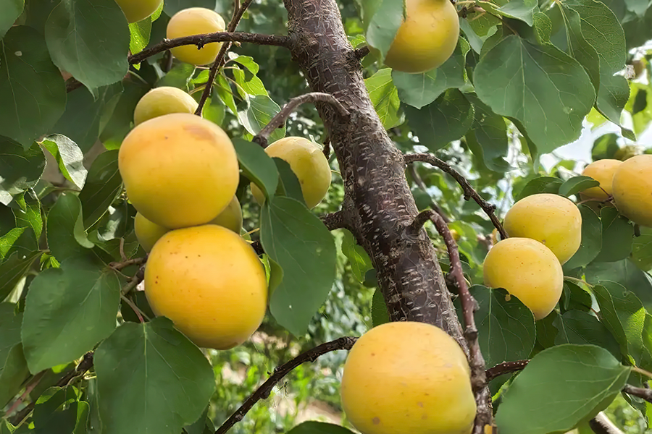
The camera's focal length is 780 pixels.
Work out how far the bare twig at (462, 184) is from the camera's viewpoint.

Around 457 millimeters

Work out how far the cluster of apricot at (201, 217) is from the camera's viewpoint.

Around 310 millimeters

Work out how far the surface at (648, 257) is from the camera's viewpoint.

Around 546 millimeters

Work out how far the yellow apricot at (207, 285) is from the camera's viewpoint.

Around 298 millimeters

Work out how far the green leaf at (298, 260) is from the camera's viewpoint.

Around 314 millimeters

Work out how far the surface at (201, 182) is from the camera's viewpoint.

Around 298 millimeters

